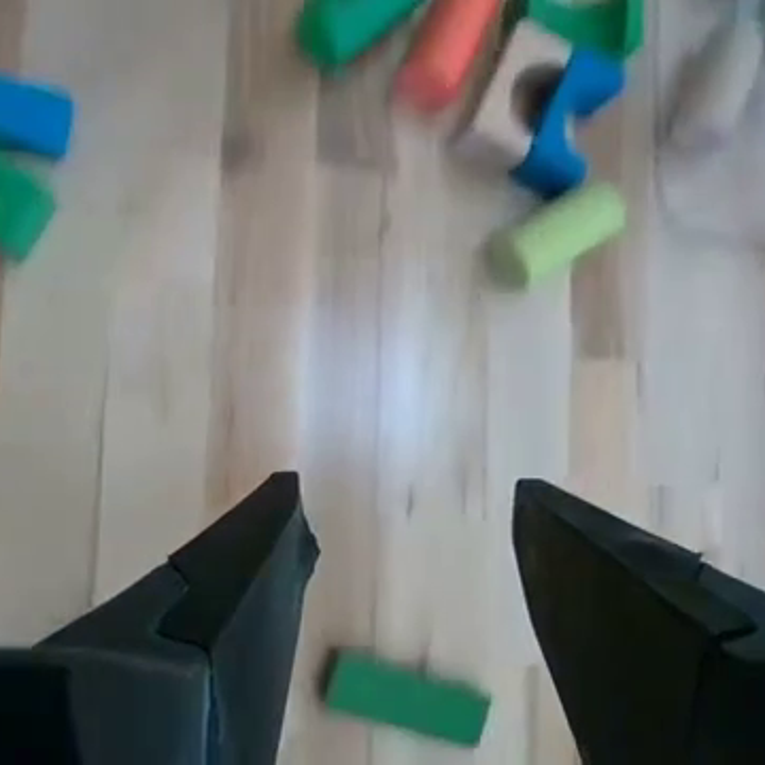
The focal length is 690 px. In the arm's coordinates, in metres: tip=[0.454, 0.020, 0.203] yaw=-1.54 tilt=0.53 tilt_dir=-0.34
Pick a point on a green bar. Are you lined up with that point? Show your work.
Green bar: pixel (406, 698)
Going straight down, the gripper lands at: (279, 483)
Offset right in the image ≈ 0.056 m
Offset up in the image ≈ -0.093 m
Image right, in the arm's axes = (cos(yaw), sin(yaw)) = (cos(-1.54), sin(-1.54)) = (0.031, -1.000)
Image up, in the arm's axes = (-sin(yaw), cos(yaw)) = (1.000, 0.031)
Move = offset right * image right + offset up * image up = 0.056 * (0.031, -1.000) + (-0.093) * (1.000, 0.031) = (-0.091, -0.059) m
Target = tip + move = (0.454, 0.020) + (-0.091, -0.059) = (0.363, -0.039) m
Length of the move = sqrt((-0.091)^2 + (-0.059)^2) = 0.108 m
Lined up (within 0.02 m)? 0.108 >= 0.02, so no
